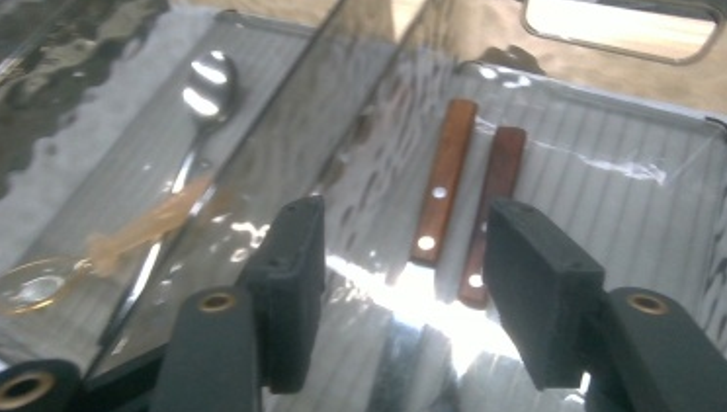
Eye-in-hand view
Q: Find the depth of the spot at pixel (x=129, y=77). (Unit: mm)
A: 276 millimetres
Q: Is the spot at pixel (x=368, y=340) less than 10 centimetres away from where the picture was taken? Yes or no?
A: No
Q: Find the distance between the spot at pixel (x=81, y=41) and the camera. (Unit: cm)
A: 24 centimetres
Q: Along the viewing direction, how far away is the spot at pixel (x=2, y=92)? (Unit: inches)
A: 9 inches
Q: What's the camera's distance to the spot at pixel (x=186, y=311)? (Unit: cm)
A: 7 centimetres
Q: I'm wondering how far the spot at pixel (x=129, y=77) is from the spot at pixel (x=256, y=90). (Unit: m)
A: 0.08 metres
